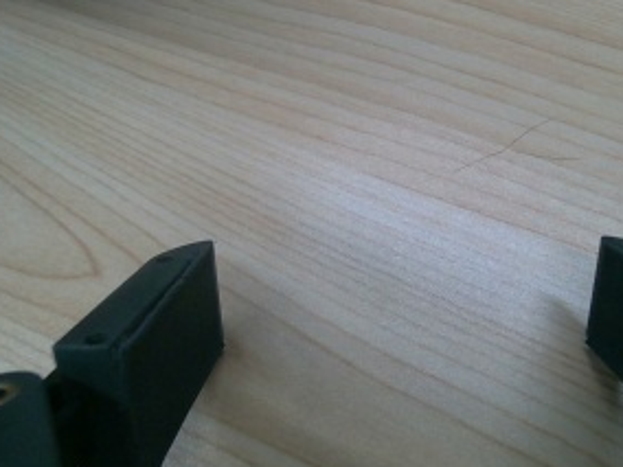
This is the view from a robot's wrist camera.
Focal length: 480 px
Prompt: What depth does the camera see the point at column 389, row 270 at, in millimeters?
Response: 108 millimeters

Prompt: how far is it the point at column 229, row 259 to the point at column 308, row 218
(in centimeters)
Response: 2 centimeters

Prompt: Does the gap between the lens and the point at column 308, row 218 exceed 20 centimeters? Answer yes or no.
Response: no

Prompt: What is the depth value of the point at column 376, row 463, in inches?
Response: 4 inches

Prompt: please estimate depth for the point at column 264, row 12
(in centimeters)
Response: 16 centimeters

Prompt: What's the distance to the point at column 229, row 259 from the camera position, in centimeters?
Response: 11 centimeters

